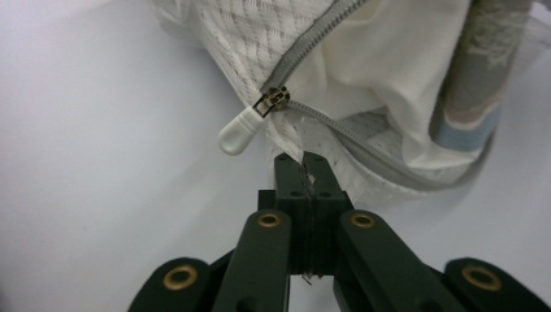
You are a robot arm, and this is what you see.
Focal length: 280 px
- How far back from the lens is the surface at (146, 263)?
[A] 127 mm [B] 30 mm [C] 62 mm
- [A]
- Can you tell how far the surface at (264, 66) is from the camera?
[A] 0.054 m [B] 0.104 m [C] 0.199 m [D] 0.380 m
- [B]
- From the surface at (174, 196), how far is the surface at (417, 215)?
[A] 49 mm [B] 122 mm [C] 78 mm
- [B]
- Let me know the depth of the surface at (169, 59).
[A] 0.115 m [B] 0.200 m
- [B]
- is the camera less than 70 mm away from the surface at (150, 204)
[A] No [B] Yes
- [A]
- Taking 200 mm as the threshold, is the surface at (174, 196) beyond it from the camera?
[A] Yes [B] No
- [B]
